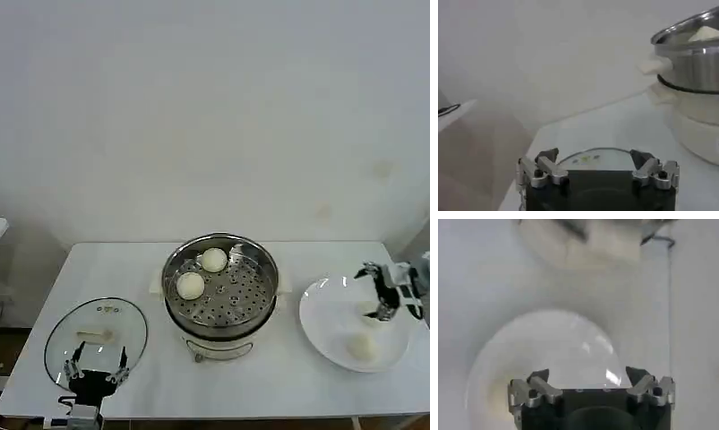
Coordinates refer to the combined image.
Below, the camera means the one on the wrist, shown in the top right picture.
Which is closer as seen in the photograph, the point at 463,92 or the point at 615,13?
the point at 615,13

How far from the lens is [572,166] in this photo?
1.448ft

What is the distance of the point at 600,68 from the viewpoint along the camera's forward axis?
0.662m

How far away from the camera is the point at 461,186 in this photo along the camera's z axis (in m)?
0.965

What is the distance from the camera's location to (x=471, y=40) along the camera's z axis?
0.659 meters

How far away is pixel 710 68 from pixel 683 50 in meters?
0.040

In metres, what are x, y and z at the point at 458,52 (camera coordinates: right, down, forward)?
(-0.421, -0.187, 0.680)

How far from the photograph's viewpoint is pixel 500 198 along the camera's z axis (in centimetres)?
98.3

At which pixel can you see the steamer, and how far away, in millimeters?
(716, 62), 223 millimeters

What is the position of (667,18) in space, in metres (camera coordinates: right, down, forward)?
(0.278, -0.269, 0.576)

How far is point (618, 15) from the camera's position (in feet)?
1.924

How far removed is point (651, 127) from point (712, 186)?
0.207 meters

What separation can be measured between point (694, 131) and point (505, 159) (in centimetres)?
79.6

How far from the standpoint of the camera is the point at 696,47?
0.231 meters

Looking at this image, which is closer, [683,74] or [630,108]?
[683,74]

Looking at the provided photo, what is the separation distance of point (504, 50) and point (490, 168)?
1.850 ft

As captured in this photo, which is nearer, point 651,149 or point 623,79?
point 651,149

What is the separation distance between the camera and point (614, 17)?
590 mm
